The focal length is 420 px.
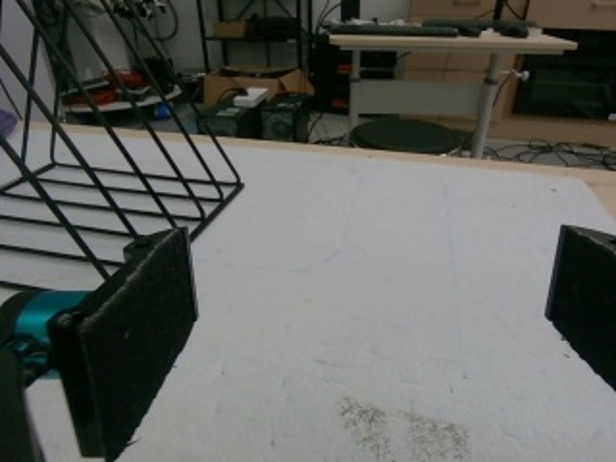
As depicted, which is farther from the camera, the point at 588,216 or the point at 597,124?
the point at 597,124

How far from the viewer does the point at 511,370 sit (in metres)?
0.186

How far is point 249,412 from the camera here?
0.172 metres

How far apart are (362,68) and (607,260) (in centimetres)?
272.5

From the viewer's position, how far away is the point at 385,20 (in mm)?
2619

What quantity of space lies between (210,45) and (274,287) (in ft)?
10.731

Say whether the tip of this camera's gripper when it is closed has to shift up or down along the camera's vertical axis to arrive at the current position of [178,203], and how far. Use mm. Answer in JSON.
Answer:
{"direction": "up", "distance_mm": 28}

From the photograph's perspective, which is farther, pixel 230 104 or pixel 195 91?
pixel 195 91

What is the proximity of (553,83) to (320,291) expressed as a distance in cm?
257.3

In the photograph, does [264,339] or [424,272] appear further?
[424,272]

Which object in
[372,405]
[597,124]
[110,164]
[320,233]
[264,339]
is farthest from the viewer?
[597,124]

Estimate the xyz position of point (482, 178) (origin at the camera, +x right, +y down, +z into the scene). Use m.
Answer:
(0.158, -0.048, 0.370)

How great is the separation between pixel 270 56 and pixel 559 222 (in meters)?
3.149

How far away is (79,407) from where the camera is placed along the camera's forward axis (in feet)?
0.210

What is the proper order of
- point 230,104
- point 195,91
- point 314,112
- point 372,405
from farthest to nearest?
point 195,91, point 314,112, point 230,104, point 372,405

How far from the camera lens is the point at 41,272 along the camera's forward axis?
0.255 metres

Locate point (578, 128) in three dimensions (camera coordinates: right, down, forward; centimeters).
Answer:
(152.7, -58.2, 227.7)

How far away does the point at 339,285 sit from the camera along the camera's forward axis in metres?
0.241

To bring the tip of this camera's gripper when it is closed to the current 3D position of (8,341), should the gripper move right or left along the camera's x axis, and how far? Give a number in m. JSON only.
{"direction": "left", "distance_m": 0.061}

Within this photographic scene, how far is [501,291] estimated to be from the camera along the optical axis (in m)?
0.234

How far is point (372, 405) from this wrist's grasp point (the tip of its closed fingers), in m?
0.091

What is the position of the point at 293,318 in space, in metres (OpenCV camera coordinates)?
(-0.007, 0.046, 0.219)

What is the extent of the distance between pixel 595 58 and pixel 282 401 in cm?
268.5

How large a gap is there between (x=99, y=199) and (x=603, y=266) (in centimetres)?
34.5

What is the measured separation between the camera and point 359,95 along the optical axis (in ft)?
5.878

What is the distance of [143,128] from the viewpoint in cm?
260.5

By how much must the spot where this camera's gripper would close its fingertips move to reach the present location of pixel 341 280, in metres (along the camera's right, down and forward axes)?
(0.006, 0.023, 0.134)
